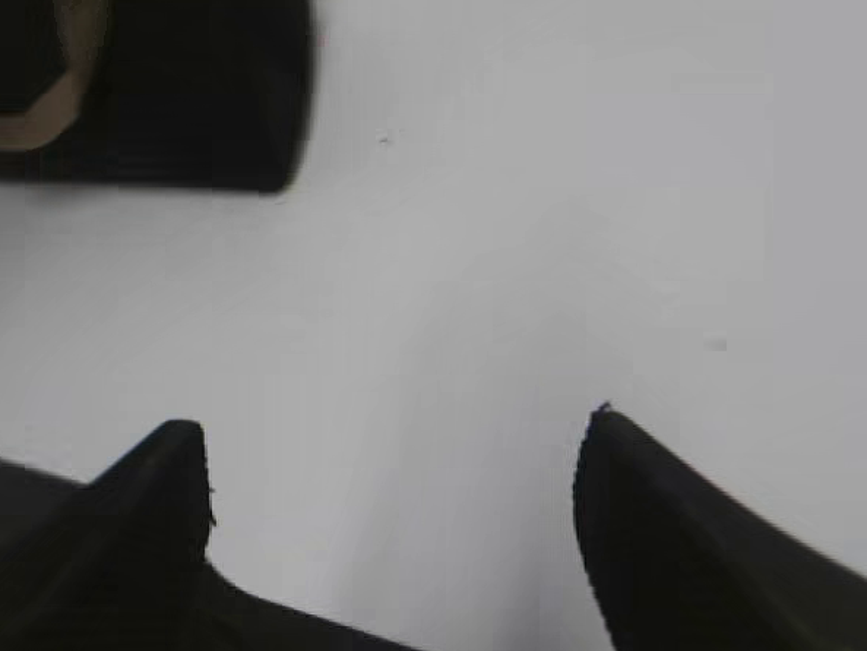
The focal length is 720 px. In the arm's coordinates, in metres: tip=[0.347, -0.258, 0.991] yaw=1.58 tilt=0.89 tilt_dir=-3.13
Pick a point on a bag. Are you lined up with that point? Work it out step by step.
Bag: at (182, 104)
Where the gripper would land, going straight down: (390, 605)
Gap right in the picture ≈ -0.099 m
Gap up in the picture ≈ 0.224 m
Picture right, in the arm's axes = (cos(yaw), sin(yaw)) = (cos(1.58), sin(1.58)) = (-0.009, 1.000)
Picture up, in the arm's axes = (-sin(yaw), cos(yaw)) = (-1.000, -0.009)
Move = gap right · picture right + gap up · picture up = -0.099 · (-0.009, 1.000) + 0.224 · (-1.000, -0.009) = (-0.223, -0.101) m
Goal = tip + move = (0.347, -0.258) + (-0.223, -0.101) = (0.124, -0.359) m
Distance to move = √((-0.223)² + (-0.101)²) = 0.245 m
Lined up (within 0.02 m)? 0.245 ≥ 0.02, so no
